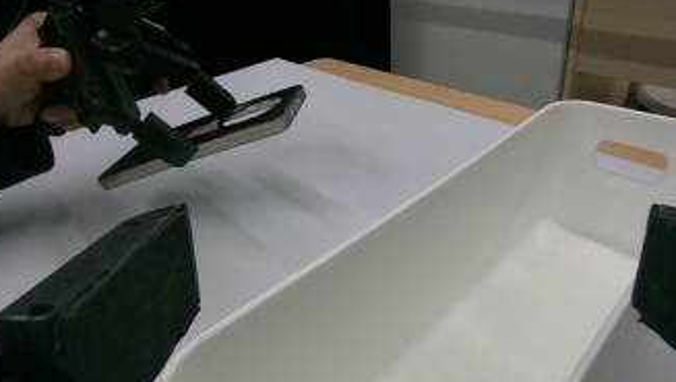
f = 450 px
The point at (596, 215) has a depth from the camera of 0.29 metres.
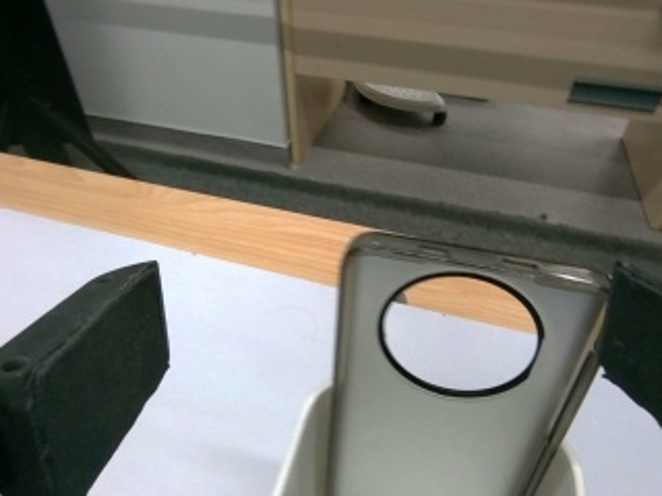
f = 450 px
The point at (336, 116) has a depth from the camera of 1.90 metres.
